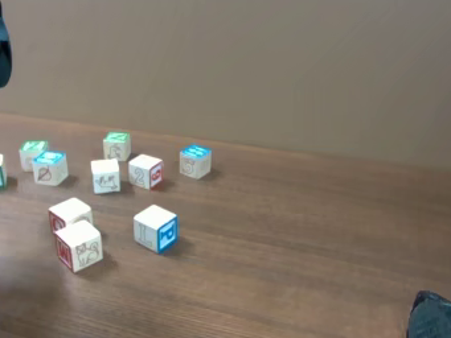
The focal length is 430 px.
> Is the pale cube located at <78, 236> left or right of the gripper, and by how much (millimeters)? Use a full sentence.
The lateral offset of the pale cube located at <78, 236> from the gripper fingertips is 109 mm to the left.
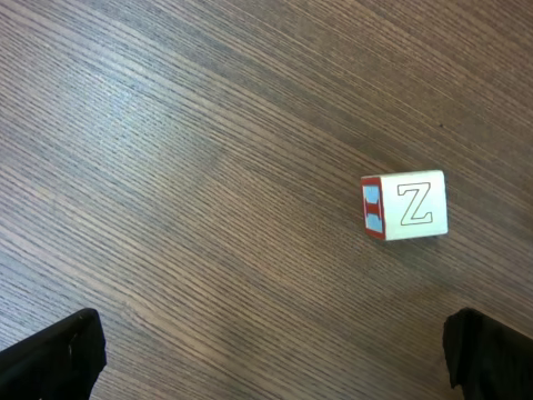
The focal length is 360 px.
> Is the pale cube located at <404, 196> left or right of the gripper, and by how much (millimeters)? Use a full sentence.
The lateral offset of the pale cube located at <404, 196> from the gripper fingertips is 56 mm to the right.
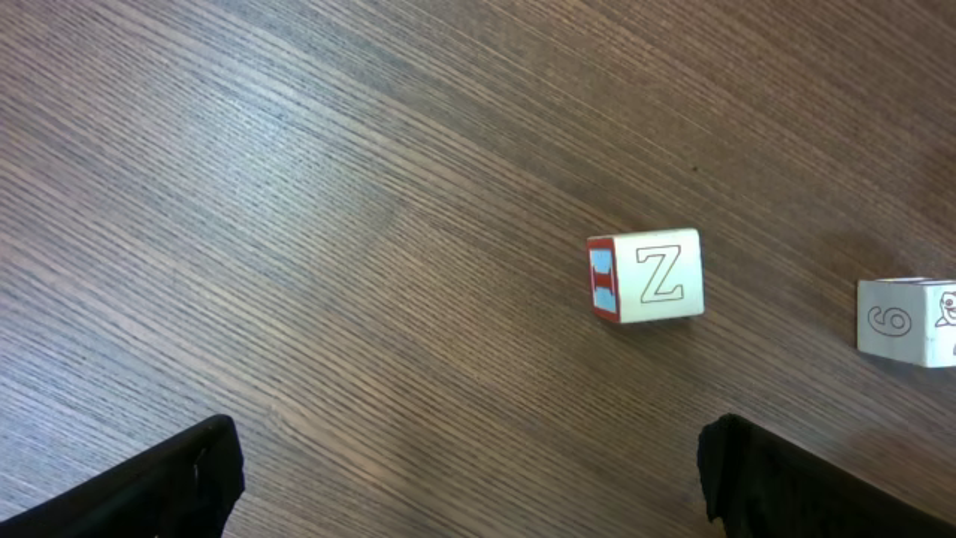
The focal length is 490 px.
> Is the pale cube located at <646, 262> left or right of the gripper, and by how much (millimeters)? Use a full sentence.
The lateral offset of the pale cube located at <646, 262> from the gripper fingertips is 56 mm to the right.
